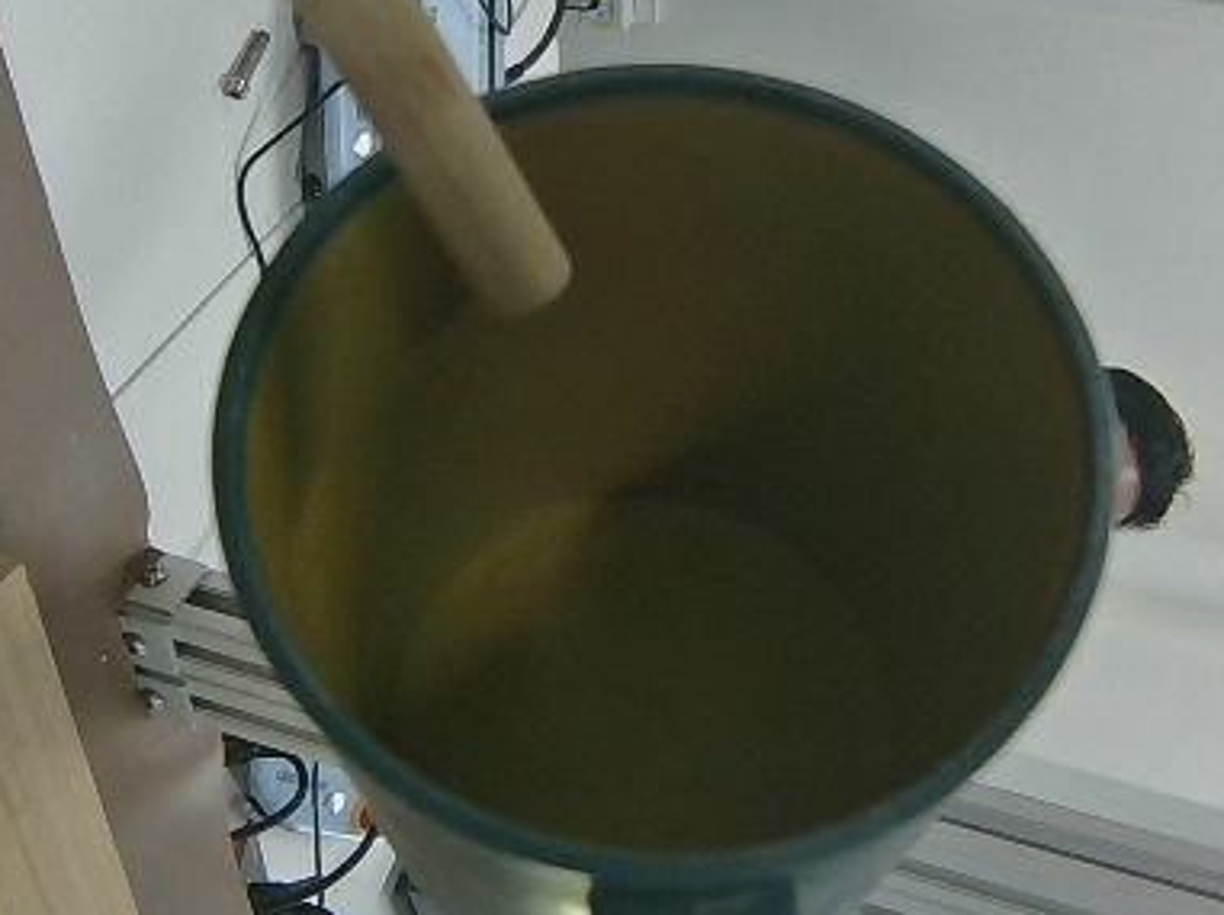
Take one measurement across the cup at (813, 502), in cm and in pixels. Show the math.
Actual span ≈ 6.7 cm
Endpoints: (357, 778), (1086, 338)
Span in the image = sqrt((1086 - 357)^2 + (778 - 338)^2) = 851 px
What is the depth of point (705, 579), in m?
0.183
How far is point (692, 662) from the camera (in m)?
0.178
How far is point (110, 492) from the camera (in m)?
0.541
